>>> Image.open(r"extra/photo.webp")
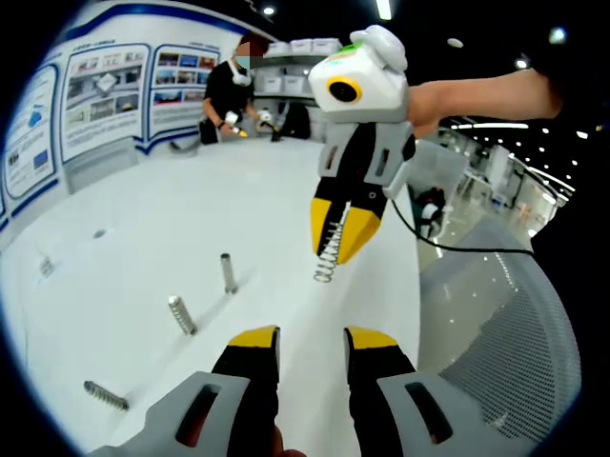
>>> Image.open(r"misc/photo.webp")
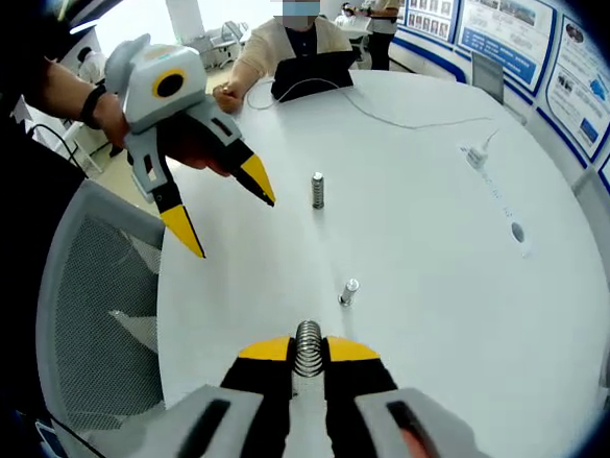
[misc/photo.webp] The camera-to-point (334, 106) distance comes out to 44.9 centimeters.
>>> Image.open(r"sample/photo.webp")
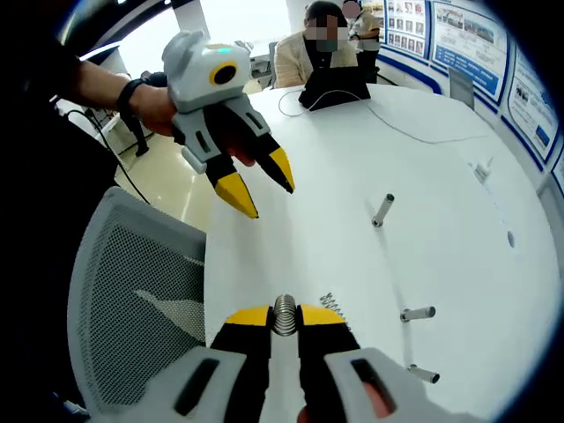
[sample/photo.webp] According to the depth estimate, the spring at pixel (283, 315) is 10.8 centimeters from the camera.
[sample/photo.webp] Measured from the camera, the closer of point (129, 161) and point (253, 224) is point (253, 224).
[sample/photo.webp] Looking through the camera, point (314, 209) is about 25.9 centimeters away.
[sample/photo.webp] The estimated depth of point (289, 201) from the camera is 27.1 centimeters.
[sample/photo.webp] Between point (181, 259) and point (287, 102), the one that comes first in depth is point (181, 259).
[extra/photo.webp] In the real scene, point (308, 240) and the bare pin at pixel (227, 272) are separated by 17.3 centimeters, point to point.
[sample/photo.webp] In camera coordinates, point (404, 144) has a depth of 31.2 centimeters.
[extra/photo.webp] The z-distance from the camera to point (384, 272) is 30.6 centimeters.
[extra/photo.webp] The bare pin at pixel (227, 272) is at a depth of 21.2 centimeters.
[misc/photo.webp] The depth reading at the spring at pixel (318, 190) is 26.4 centimeters.
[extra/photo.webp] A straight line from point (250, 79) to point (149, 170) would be 106.2 centimeters long.
